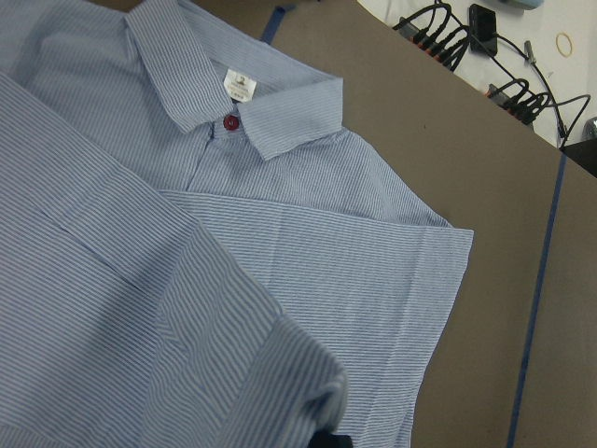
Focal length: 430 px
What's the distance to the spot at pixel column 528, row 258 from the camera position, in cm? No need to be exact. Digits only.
50
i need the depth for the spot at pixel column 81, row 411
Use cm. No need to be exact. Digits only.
28
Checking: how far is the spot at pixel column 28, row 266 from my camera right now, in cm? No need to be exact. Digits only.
27
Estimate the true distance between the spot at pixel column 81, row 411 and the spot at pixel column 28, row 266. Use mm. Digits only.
98
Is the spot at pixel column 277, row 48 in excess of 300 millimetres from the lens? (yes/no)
yes
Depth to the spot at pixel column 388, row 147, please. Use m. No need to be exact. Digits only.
0.42
